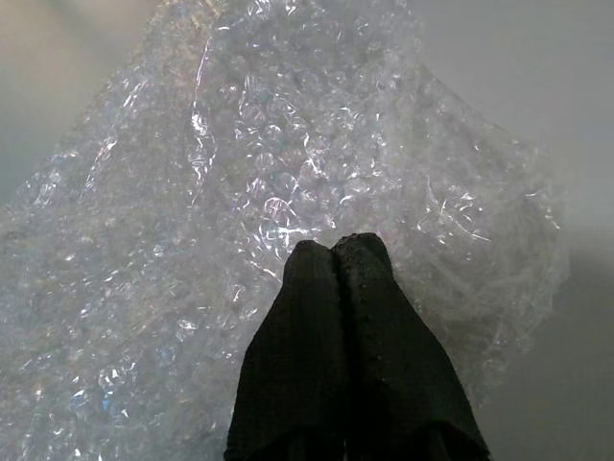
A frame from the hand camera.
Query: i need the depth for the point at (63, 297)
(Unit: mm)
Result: 141mm
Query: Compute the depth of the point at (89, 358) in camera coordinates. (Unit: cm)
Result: 12.3cm
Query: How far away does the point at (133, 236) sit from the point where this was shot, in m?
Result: 0.132m
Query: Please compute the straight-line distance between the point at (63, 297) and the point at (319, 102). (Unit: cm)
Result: 11.5cm
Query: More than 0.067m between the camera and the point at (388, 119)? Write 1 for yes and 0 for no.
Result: 1
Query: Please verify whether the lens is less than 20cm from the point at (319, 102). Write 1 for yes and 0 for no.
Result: 1
